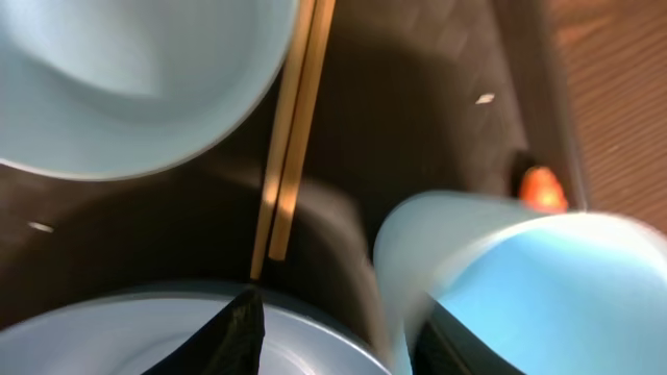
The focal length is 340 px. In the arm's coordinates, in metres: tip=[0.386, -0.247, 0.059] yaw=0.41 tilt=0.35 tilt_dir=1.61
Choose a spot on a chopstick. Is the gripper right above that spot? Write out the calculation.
Chopstick: at (293, 67)
Going straight down, the gripper lands at: (316, 246)
Error right in the picture ≈ -0.010 m
Error up in the picture ≈ 0.076 m
Picture right, in the arm's axes = (cos(yaw), sin(yaw)) = (cos(0.41), sin(0.41)) = (0.917, 0.399)
Picture up, in the arm's axes = (-sin(yaw), cos(yaw)) = (-0.399, 0.917)
Move = error right · picture right + error up · picture up = -0.010 · (0.917, 0.399) + 0.076 · (-0.399, 0.917) = (-0.039, 0.066) m
Goal = tip + move = (0.386, -0.247) + (-0.039, 0.066) = (0.347, -0.181) m
Length of the move = √((-0.039)² + 0.066²) = 0.077 m
Lined up (within 0.02 m)? 0.077 ≥ 0.02, so no
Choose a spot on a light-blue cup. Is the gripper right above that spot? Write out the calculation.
Light-blue cup: at (138, 77)
Going straight down, the gripper lands at: (316, 246)
Error right in the picture ≈ -0.071 m
Error up in the picture ≈ 0.071 m
Picture right, in the arm's axes = (cos(yaw), sin(yaw)) = (cos(0.41), sin(0.41)) = (0.917, 0.399)
Picture up, in the arm's axes = (-sin(yaw), cos(yaw)) = (-0.399, 0.917)
Move = error right · picture right + error up · picture up = -0.071 · (0.917, 0.399) + 0.071 · (-0.399, 0.917) = (-0.093, 0.037) m
Goal = tip + move = (0.386, -0.247) + (-0.093, 0.037) = (0.293, -0.210) m
Length of the move = √((-0.093)² + 0.037²) = 0.100 m
Lined up (within 0.02 m)? 0.100 ≥ 0.02, so no
